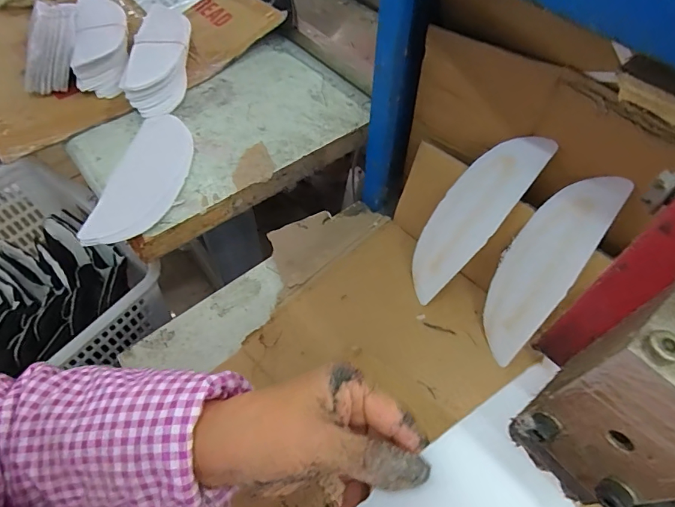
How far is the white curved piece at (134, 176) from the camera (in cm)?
56.8
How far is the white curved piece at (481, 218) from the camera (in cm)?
48.1
